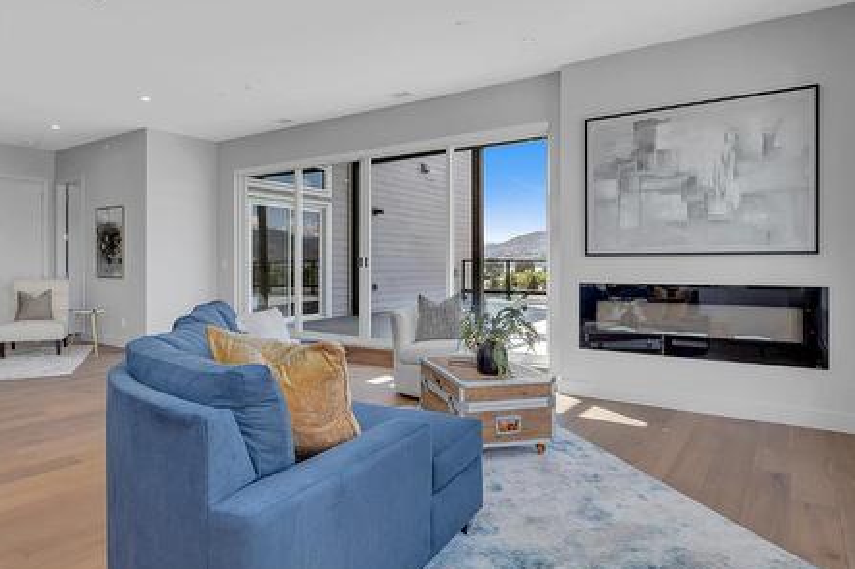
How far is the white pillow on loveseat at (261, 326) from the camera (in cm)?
366.8
